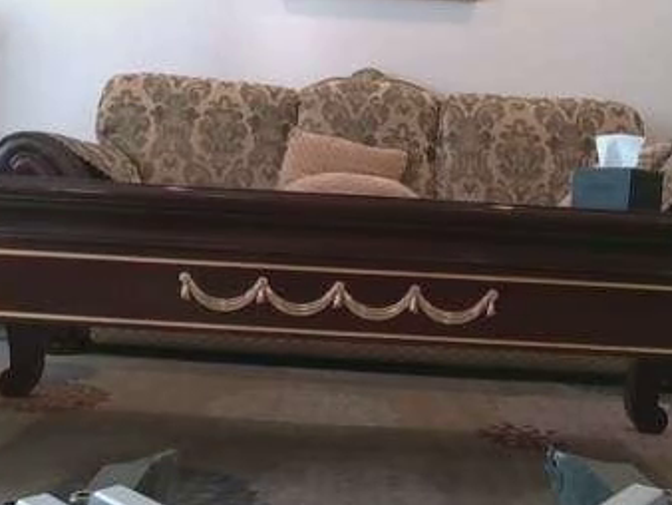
Input: Let me know the depth of the spot at pixel (14, 259).
Output: 3.7 ft
Input: Let me know the depth of the spot at pixel (426, 158).
Output: 9.7 ft
Input: Let me know the depth of the spot at pixel (177, 138).
Output: 9.6 ft
Input: Let me know the depth of the spot at pixel (253, 94).
Output: 9.8 ft
